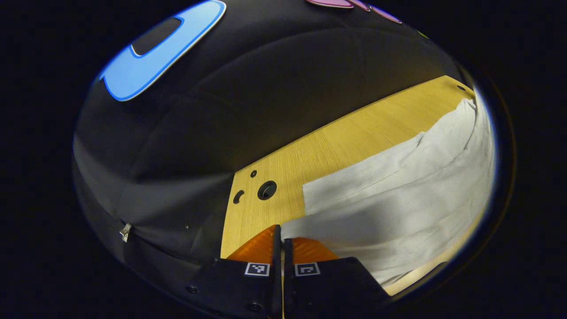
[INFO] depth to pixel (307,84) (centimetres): 22.8
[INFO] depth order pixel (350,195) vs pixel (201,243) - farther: pixel (201,243)
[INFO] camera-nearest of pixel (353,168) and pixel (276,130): pixel (353,168)
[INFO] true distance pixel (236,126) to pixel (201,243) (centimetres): 51.7
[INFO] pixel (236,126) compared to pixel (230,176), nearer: pixel (236,126)
